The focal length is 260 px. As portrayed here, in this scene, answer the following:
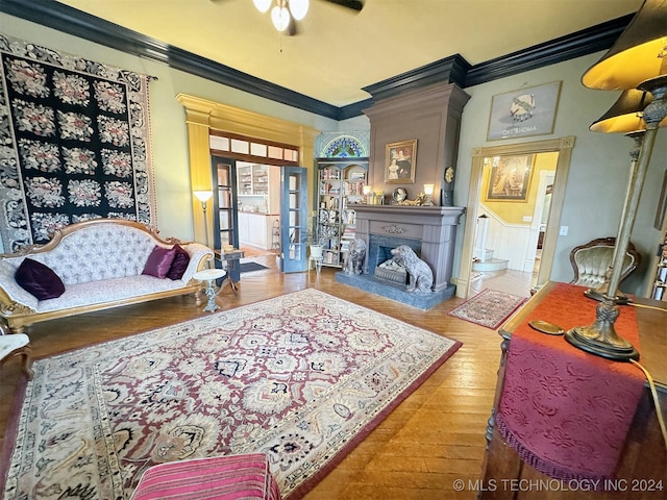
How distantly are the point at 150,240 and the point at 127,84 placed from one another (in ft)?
6.41

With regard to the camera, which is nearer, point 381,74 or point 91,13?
point 91,13

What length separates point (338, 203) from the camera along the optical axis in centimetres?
557

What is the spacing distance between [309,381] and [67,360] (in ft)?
6.88

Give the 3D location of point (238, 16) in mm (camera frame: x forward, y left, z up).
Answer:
(2799, 1008, 2473)

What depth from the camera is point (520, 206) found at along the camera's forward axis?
5934mm

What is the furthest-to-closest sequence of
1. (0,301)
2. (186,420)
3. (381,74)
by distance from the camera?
(381,74)
(0,301)
(186,420)

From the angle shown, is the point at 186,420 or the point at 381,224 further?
the point at 381,224

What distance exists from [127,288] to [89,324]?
22.1 inches

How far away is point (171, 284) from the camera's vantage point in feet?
10.9

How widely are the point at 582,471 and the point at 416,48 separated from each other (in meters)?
4.01

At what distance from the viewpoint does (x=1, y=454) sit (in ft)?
4.75

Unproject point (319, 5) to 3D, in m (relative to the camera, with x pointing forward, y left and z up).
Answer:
(2.54, 0.14, 2.35)

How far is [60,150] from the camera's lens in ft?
9.93

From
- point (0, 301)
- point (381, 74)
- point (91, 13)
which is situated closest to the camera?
point (0, 301)

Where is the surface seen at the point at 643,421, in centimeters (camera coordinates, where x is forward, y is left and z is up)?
(80, -93, -52)

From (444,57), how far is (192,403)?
15.2 feet

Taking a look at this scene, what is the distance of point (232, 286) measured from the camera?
3.96m

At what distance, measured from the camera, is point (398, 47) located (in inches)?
128

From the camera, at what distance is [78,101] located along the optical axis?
306cm

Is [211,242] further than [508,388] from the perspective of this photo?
Yes

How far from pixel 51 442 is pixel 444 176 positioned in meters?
4.52

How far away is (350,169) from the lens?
5520 millimetres
